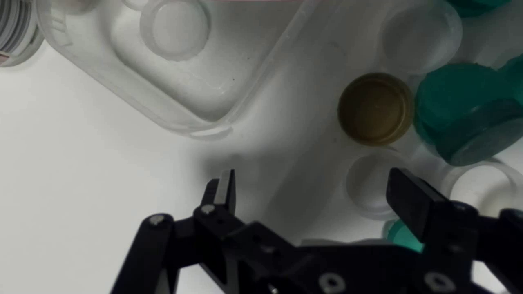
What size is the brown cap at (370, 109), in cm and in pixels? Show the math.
Physical size: about 4.0 cm
Edges: (338, 109), (413, 109)
Apparent size = 413 - 338 = 75 px
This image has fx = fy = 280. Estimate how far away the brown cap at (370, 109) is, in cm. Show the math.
Depth = focal length * physical size / apparent size = 280 * 4.0 / 75 = 14.9 cm
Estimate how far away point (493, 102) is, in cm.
12.8
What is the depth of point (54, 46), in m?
0.14
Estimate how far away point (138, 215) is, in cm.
19.0
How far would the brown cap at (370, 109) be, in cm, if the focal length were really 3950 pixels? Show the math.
Depth = focal length * physical size / apparent size = 3950 * 4.0 / 75 = 210.7 cm
